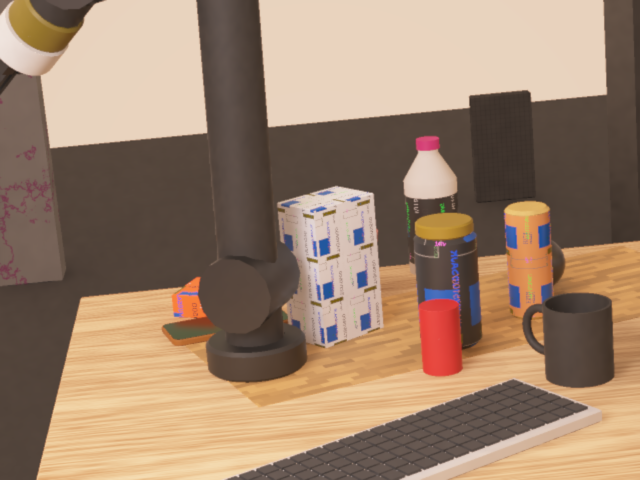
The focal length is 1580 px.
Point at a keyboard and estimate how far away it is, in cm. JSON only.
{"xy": [440, 438], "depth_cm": 151.8}
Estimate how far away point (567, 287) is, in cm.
199.1
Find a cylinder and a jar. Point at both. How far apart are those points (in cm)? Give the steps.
Cylinder: at (440, 337), depth: about 171.2 cm
Jar: at (450, 268), depth: about 176.8 cm
Offset in the image plane: about 7.5 cm
Depth offset = 176.8 - 171.2 = 5.6 cm
Distance = sqrt(offset in the image plane^2 + depth offset^2) = sqrt(7.5^2 + 5.6^2) = 9.4 cm
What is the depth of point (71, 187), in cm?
570.5
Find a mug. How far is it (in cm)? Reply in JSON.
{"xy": [574, 339], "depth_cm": 164.6}
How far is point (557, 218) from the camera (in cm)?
475.0
